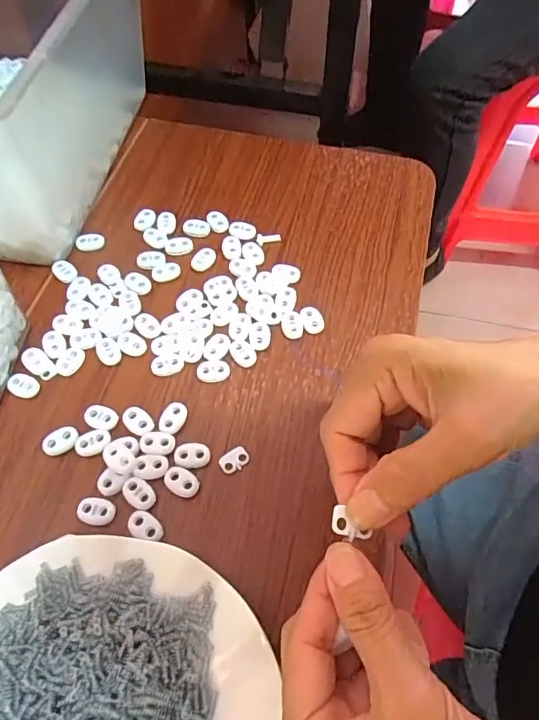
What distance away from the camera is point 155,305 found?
376mm

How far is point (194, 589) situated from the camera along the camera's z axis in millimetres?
262

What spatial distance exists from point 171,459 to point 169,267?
15.6cm

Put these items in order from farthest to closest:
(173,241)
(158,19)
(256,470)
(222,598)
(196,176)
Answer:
(158,19) > (196,176) > (173,241) > (256,470) > (222,598)

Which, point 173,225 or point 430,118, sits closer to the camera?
point 173,225

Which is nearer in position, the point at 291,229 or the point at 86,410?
the point at 86,410

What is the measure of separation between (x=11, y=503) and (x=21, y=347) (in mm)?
109

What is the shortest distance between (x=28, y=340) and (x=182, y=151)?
0.231 meters

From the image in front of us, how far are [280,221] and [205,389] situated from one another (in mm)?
168

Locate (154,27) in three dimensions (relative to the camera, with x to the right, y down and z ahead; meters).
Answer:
(-0.352, -1.015, 1.503)

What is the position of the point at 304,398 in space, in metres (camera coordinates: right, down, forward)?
(0.024, 0.027, 0.340)

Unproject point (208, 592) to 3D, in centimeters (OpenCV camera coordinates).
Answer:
(-3.3, 12.4, 26.1)

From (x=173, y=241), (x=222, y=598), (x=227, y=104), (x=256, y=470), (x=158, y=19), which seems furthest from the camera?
(x=158, y=19)

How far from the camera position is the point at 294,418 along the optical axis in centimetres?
33.4

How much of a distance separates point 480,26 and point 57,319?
0.652m

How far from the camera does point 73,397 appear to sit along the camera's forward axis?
336mm

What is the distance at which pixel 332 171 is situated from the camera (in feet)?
1.498

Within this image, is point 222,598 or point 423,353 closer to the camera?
point 423,353

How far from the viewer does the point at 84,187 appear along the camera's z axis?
16.38 inches

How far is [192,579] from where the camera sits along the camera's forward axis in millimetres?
264

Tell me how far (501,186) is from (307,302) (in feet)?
3.944

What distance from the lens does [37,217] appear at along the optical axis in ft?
1.263

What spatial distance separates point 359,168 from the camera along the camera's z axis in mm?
460
